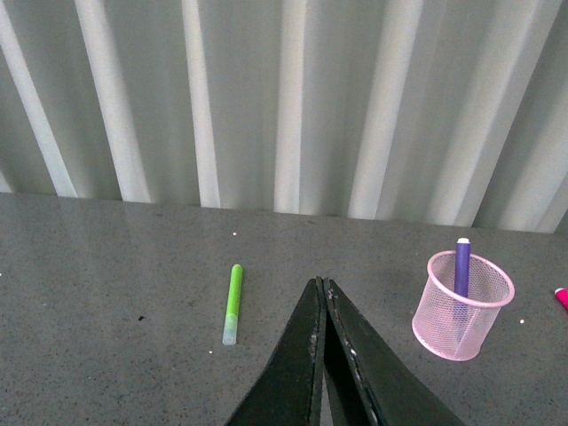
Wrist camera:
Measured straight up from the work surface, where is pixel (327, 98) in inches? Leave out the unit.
8.6
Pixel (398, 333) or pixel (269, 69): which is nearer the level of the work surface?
pixel (398, 333)
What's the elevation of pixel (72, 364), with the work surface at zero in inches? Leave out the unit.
0.0
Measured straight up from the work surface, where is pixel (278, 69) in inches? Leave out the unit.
10.1
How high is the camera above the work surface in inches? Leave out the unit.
13.4
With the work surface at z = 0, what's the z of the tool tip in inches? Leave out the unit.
10.7
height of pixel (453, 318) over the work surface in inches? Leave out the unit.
2.5
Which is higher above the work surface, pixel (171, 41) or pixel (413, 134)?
pixel (171, 41)
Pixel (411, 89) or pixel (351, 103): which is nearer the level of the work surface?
pixel (351, 103)
